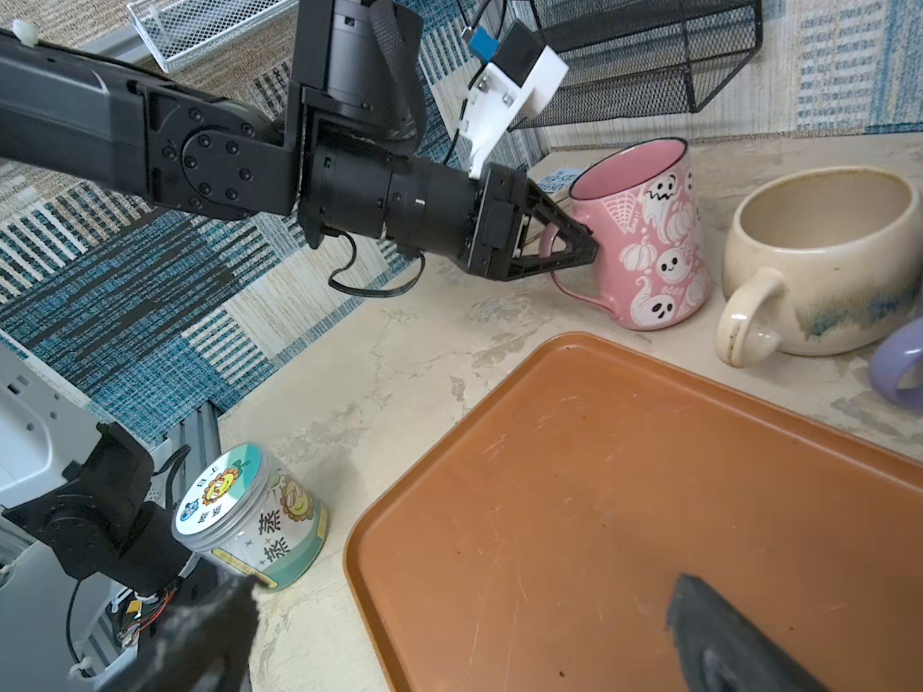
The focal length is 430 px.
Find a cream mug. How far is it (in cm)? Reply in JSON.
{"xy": [822, 278], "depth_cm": 23.2}
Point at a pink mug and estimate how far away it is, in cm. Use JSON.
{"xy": [652, 251], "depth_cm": 31.7}
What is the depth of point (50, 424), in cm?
31.1
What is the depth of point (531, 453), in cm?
32.7
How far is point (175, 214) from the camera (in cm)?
58.5
